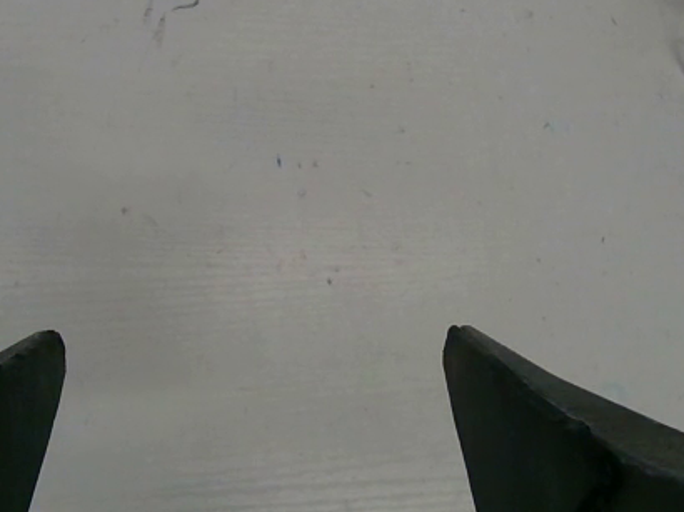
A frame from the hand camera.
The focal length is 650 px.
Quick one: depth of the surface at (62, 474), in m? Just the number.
0.264
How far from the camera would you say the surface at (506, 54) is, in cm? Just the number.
36.9
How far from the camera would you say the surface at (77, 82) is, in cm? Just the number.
28.9
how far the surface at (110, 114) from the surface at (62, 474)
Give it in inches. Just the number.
6.3
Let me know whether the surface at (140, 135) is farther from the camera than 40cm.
no
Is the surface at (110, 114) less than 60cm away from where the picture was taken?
yes
